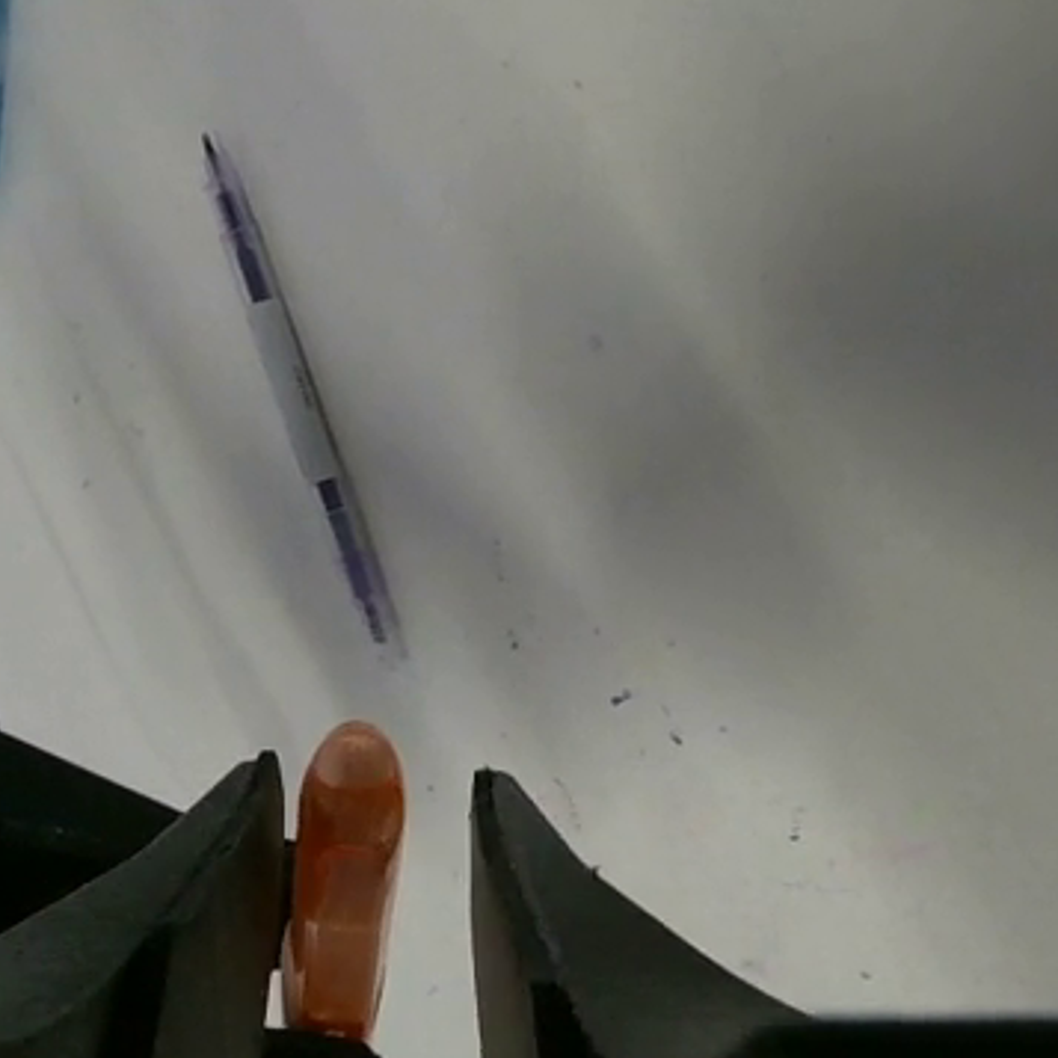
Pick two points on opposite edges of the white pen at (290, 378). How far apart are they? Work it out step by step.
True span ≈ 14.2 cm
Endpoints: (205, 141), (389, 654)
Span in the image = sqrt((389 - 205)^2 + (654 - 141)^2) = 545 px
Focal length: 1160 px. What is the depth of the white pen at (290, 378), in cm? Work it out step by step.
Depth = focal length * true span / span in the image = 1160 * 14.2 / 545 = 30.2 cm
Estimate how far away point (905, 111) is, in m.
0.162
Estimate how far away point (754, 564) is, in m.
0.209
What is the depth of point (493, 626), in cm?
27.7
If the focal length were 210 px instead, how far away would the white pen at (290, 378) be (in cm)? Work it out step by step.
Depth = focal length * true span / span in the image = 210 * 14.2 / 545 = 5.5 cm
